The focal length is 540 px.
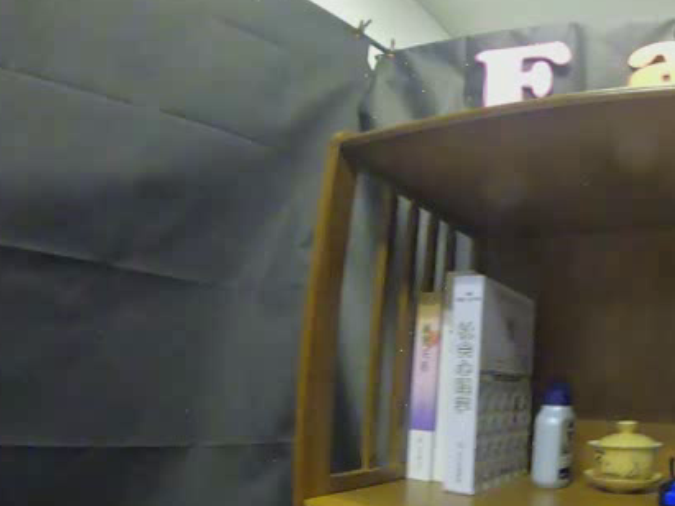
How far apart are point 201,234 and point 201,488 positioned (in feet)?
1.85

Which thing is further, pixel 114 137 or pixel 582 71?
pixel 582 71

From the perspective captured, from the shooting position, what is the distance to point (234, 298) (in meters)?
1.08

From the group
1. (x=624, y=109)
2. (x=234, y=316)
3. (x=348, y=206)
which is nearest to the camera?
(x=624, y=109)

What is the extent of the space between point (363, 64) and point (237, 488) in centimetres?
142.4

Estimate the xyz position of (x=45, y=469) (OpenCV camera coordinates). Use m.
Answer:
(-0.524, 0.368, 0.750)

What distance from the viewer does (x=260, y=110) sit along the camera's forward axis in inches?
50.12

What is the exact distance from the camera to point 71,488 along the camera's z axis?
767 millimetres

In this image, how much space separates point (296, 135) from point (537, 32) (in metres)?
0.84

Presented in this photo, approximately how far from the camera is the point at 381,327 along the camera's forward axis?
0.54 meters

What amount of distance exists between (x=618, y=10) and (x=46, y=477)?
2876mm

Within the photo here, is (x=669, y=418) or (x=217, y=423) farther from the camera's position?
(x=217, y=423)

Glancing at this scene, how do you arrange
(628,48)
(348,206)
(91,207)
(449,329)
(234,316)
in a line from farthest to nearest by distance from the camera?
(628,48)
(234,316)
(91,207)
(449,329)
(348,206)

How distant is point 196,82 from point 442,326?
921mm

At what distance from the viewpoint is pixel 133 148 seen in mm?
1012

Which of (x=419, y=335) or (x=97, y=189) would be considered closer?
(x=419, y=335)

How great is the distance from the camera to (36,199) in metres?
0.85

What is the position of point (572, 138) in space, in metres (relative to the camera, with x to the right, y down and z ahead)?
(0.197, -0.124, 0.435)

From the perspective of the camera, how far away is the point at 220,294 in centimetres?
106.4

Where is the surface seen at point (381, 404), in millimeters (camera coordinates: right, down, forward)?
(44, 182, 543)

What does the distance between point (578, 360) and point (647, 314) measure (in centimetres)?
11.3

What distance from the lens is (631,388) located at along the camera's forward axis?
56.0cm

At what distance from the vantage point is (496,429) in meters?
0.50
